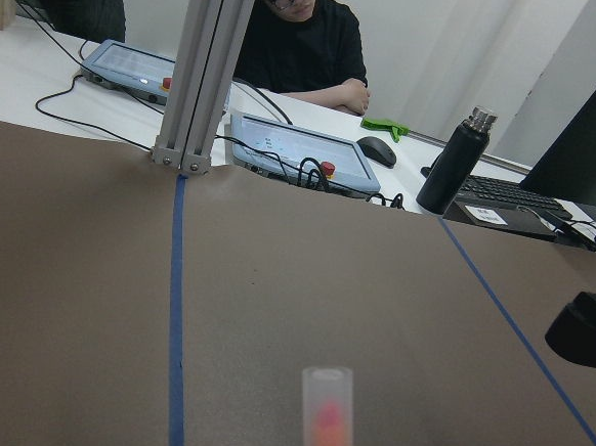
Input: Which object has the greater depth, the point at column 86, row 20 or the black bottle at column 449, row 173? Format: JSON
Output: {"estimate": "point at column 86, row 20"}
